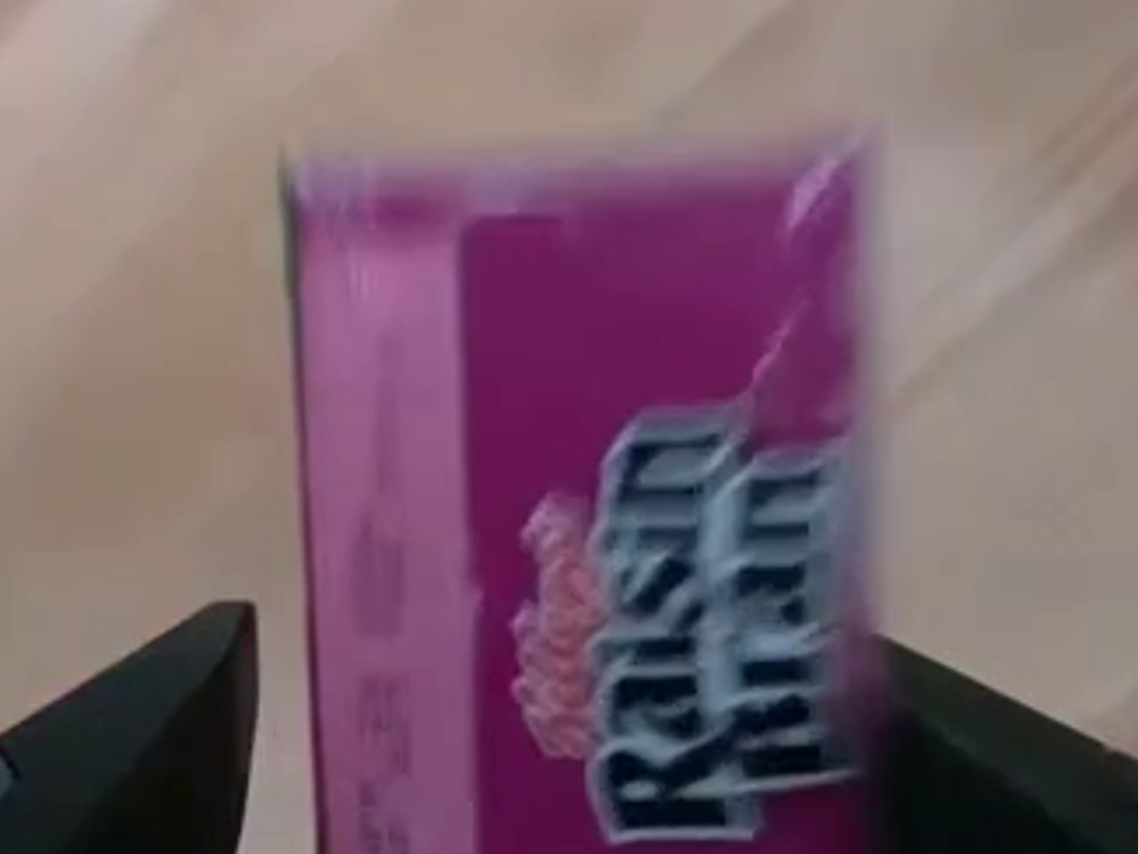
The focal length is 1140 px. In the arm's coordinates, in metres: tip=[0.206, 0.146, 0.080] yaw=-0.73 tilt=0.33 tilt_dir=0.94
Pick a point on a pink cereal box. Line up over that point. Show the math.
Pink cereal box: at (593, 656)
Spot straight below the gripper: (529, 657)
Gap right in the picture ≈ 0.003 m
Gap up in the picture ≈ 0.005 m
Picture right, in the arm's axes = (cos(yaw), sin(yaw)) = (cos(-0.73), sin(-0.73)) = (0.745, -0.667)
Picture up, in the arm's axes = (-sin(yaw), cos(yaw)) = (0.667, 0.745)
Move = gap right · picture right + gap up · picture up = 0.003 · (0.745, -0.667) + 0.005 · (0.667, 0.745) = (0.006, 0.002) m
Goal = tip + move = (0.206, 0.146) + (0.006, 0.002) = (0.212, 0.148) m
Distance to move = √(0.006² + 0.002²) = 0.006 m
Lined up to begin with (within 0.02 m)? 0.006 < 0.02, so yes
